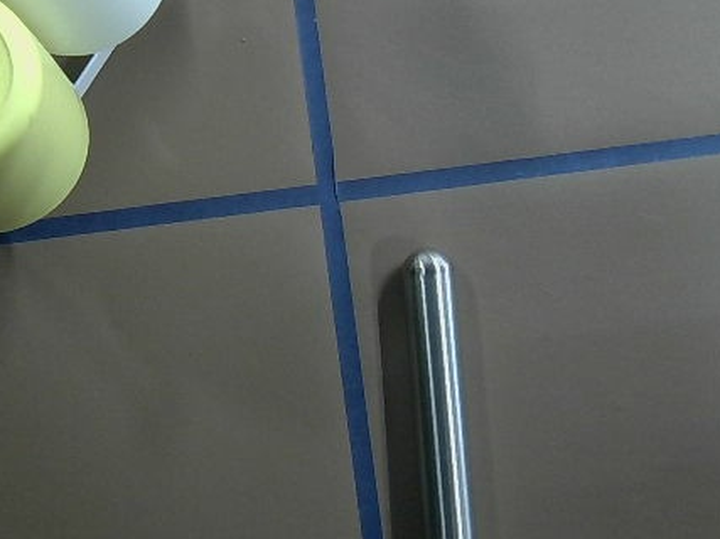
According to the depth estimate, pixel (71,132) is 26.3 cm from the camera.
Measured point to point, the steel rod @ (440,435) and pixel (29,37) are 24.4 cm apart.
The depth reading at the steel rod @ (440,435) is 36.6 cm.
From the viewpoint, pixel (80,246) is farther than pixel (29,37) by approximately 14.7 cm.
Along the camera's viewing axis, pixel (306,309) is 37.5 cm out.
